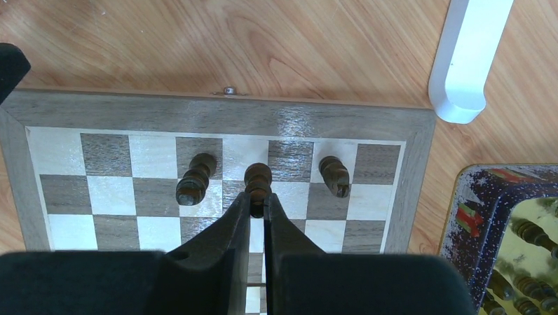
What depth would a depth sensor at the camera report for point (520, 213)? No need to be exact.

around 0.26 m

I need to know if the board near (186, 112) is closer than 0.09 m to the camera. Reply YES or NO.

NO

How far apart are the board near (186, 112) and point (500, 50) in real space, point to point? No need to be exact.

around 0.23 m

